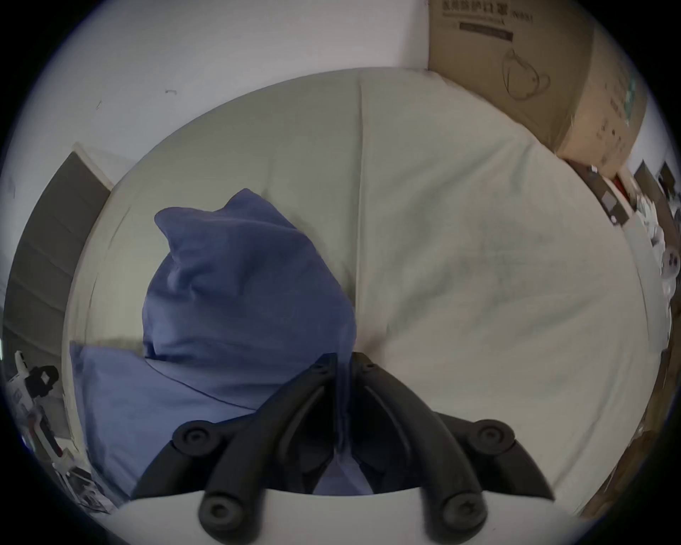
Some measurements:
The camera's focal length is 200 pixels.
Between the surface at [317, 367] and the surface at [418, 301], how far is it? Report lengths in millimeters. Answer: 74 mm
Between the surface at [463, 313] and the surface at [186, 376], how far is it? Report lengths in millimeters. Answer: 210 mm
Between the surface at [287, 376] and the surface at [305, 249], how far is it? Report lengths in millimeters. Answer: 88 mm
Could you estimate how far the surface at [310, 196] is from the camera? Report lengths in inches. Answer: 6.9 in
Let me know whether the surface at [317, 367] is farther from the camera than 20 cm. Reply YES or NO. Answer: NO
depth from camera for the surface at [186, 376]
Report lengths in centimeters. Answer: 11.6 cm
